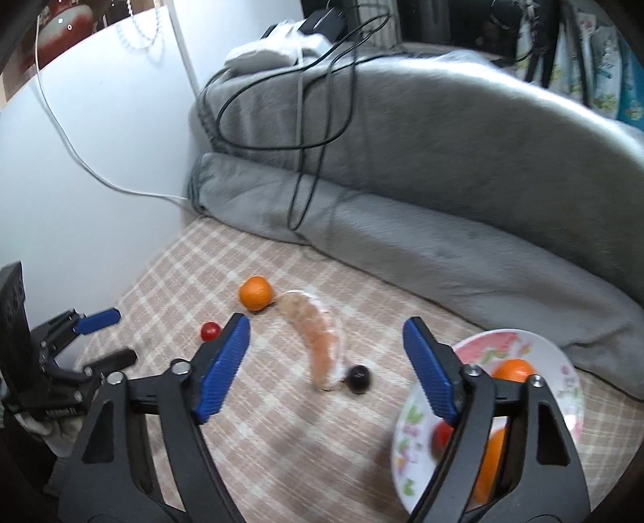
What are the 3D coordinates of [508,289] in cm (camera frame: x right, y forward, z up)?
(16.6, 17.6, -3.1)

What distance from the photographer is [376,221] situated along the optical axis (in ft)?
0.755

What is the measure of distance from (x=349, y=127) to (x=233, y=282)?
221 mm

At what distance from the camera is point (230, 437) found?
17.0cm

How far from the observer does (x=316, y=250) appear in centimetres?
30.4

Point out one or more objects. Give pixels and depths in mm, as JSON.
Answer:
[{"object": "floral plate", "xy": [407, 443], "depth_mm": 129}]

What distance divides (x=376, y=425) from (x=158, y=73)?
528 millimetres

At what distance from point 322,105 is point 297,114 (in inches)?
1.33

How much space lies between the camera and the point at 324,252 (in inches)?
11.78

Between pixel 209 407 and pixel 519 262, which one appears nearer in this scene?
pixel 209 407

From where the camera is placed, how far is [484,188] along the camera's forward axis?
0.173m

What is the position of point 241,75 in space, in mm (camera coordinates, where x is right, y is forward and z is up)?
(-120, 282, 263)

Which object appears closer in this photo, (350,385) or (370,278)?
(350,385)

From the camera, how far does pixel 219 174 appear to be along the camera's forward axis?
1.164 feet

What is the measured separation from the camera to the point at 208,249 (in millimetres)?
342

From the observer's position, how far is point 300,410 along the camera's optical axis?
0.186 metres

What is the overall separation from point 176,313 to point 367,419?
0.835ft

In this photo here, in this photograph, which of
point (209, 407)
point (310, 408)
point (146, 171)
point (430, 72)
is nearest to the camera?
point (209, 407)
